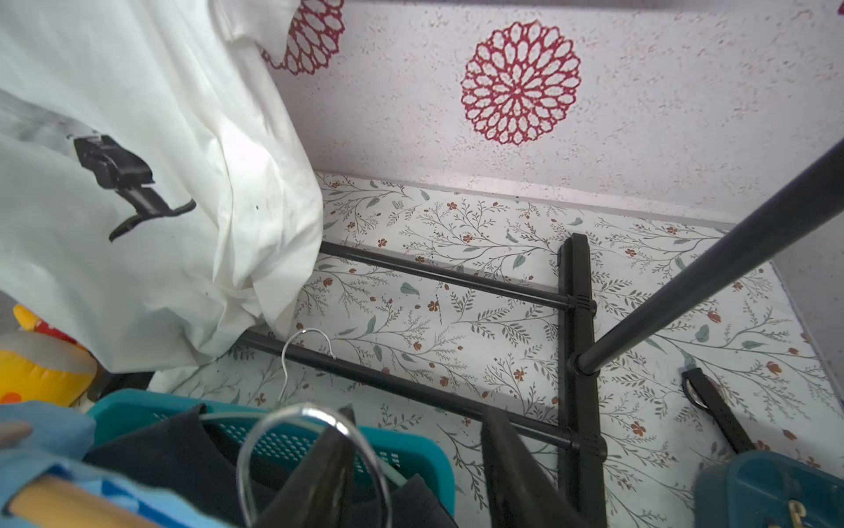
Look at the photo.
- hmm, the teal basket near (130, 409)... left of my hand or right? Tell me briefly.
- The teal basket? left.
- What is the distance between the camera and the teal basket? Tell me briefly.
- Somewhere near 11.3 inches.
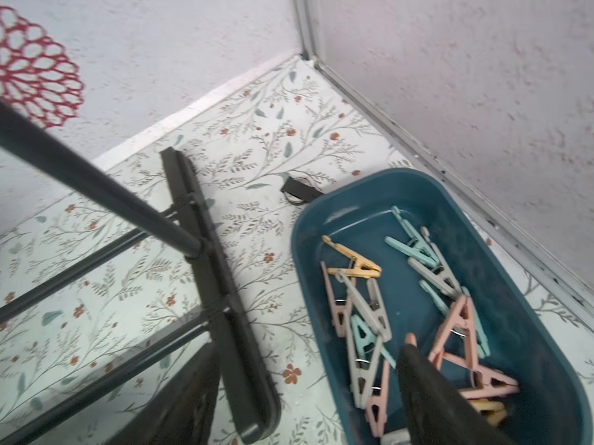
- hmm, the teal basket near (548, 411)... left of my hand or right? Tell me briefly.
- The teal basket? right.
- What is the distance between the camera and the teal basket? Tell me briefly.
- Somewhere near 7.4 inches.
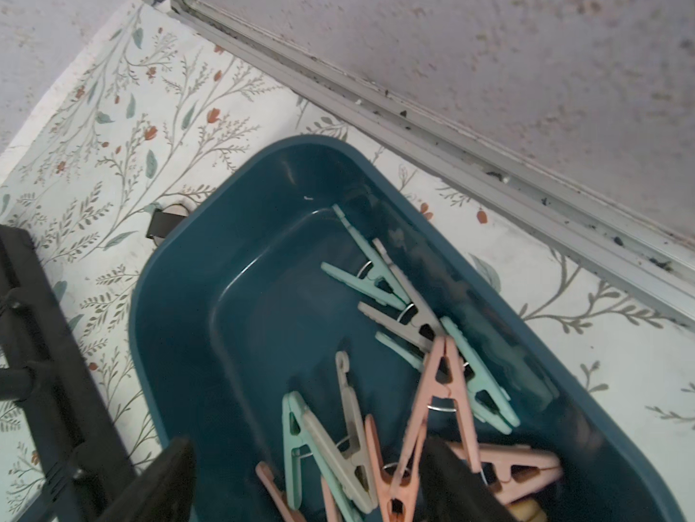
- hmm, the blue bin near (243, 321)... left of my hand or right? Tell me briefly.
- The blue bin? left.
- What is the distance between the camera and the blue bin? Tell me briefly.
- Somewhere near 9.2 inches.
